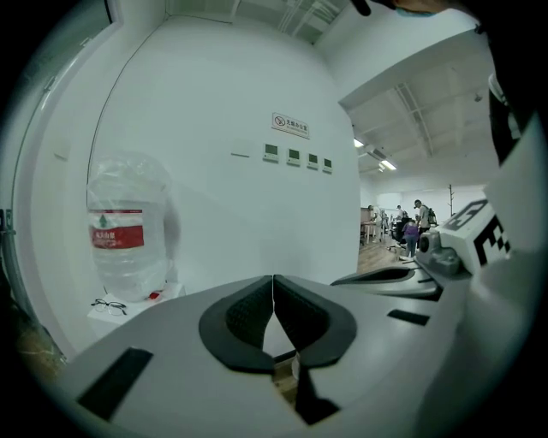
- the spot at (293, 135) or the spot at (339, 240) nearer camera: spot at (293, 135)
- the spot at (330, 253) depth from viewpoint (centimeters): 76.8
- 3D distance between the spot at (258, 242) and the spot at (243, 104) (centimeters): 69.2
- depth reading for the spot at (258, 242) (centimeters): 58.1
